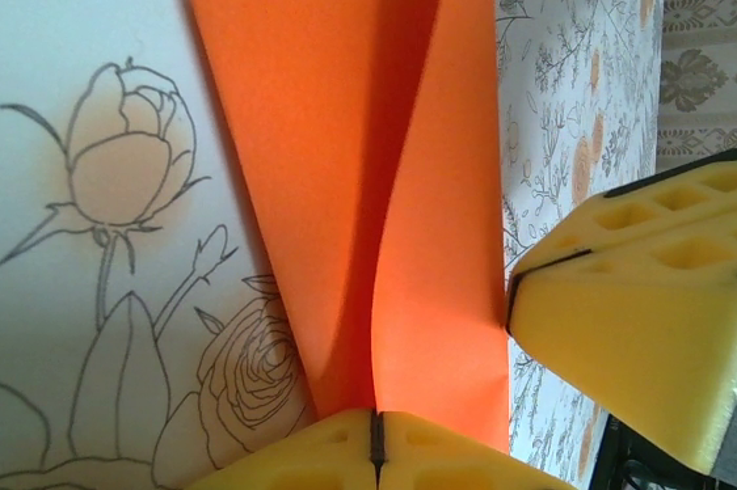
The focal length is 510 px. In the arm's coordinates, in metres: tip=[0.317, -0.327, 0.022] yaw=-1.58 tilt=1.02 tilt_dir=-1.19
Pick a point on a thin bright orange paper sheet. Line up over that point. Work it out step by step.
Thin bright orange paper sheet: pixel (354, 77)
Where the gripper would land: (337, 424)
Gap right in the picture ≈ -0.004 m
Gap up in the picture ≈ 0.063 m
Picture right, in the arm's axes = (cos(yaw), sin(yaw)) = (cos(-1.58), sin(-1.58)) = (-0.009, -1.000)
Picture up, in the arm's axes = (-sin(yaw), cos(yaw)) = (1.000, -0.009)
Move = gap right × picture right + gap up × picture up = -0.004 × (-0.009, -1.000) + 0.063 × (1.000, -0.009) = (0.063, 0.003) m
Goal = tip + move = (0.317, -0.327) + (0.063, 0.003) = (0.380, -0.324) m
Length of the move = √(0.063² + 0.003²) = 0.063 m
Lined up to begin with (within 0.02 m)? 0.063 ≥ 0.02, so no
